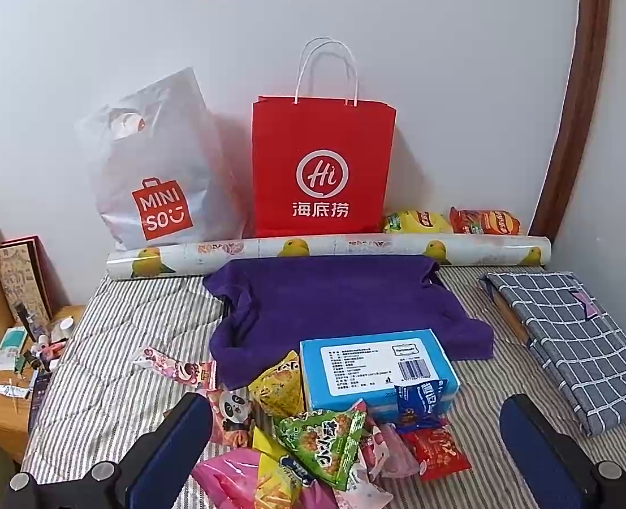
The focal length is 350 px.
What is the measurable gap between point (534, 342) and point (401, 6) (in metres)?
0.630

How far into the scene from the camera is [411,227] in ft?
2.162

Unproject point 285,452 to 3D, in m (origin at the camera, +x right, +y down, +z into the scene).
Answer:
(-0.027, 0.164, 0.259)

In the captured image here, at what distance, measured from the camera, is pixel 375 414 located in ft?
1.043

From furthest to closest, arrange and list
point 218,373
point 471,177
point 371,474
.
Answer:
1. point 471,177
2. point 218,373
3. point 371,474

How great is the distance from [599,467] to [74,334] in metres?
0.586

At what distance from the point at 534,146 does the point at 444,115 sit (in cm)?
25.8

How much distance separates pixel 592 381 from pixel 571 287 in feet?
0.802

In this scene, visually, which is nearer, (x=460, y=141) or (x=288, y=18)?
(x=288, y=18)

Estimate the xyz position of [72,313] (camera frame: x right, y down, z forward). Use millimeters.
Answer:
(-626, 126, 730)

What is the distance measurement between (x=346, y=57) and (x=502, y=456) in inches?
26.17

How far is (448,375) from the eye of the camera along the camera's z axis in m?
0.326

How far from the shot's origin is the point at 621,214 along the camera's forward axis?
51.9cm

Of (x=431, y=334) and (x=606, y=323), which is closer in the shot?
(x=431, y=334)

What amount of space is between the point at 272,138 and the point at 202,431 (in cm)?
49.1

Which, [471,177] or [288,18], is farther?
[471,177]

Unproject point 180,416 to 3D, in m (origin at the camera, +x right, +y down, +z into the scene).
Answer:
(-0.039, 0.045, 0.087)

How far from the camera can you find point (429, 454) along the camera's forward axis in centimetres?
27.4

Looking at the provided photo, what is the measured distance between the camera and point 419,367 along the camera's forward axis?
33.4cm

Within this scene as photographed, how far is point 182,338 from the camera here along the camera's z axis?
44.5 centimetres

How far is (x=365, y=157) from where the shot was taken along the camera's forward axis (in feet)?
1.812

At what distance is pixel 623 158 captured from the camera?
49.8cm

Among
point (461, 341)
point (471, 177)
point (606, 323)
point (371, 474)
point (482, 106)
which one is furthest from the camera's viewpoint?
point (471, 177)
